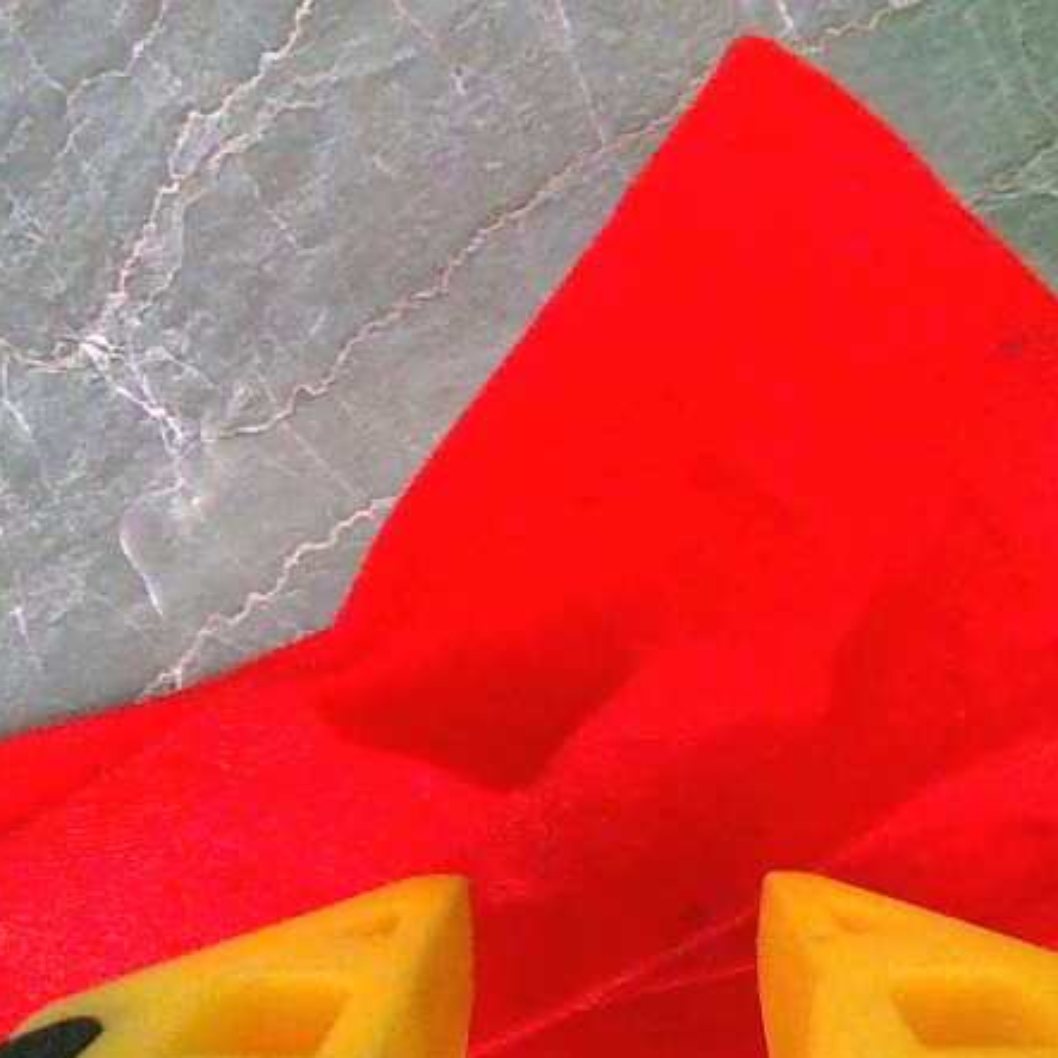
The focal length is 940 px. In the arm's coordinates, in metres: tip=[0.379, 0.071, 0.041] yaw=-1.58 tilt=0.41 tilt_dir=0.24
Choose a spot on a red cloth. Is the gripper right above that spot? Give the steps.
Red cloth: at (810, 560)
Going straight down, the gripper lands at: (635, 837)
Gap right in the image ≈ 0.022 m
Gap up in the image ≈ 0.035 m
Image right, in the arm's axes = (cos(yaw), sin(yaw)) = (cos(-1.58), sin(-1.58)) = (-0.009, -1.000)
Image up, in the arm's axes = (-sin(yaw), cos(yaw)) = (1.000, -0.009)
Move = gap right · image right + gap up · image up = 0.022 · (-0.009, -1.000) + 0.035 · (1.000, -0.009) = (0.035, -0.022) m
New position = tip + move = (0.379, 0.071) + (0.035, -0.022) = (0.414, 0.049) m
Distance to move = √(0.035² + (-0.022)²) = 0.041 m
Lined up (within 0.02 m)? 0.041 ≥ 0.02, so no
